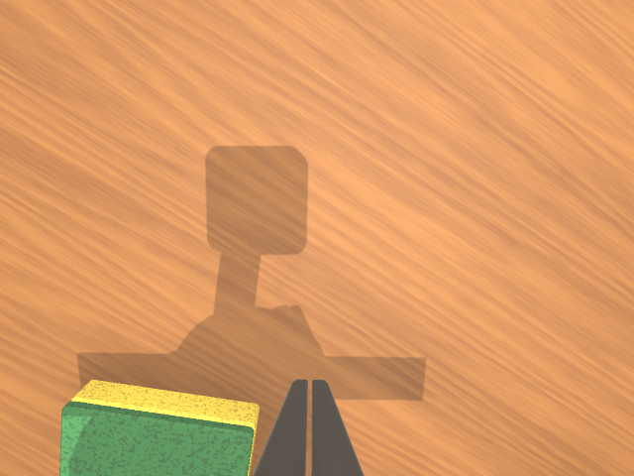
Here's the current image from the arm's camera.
Along the camera's viewing axis, the spot at pixel x=15, y=170 is 18.4 cm out.
The camera is separated from the sponge at x=155, y=433 by 18.4 cm.
The spot at pixel x=165, y=286 is at a depth of 19.5 cm.
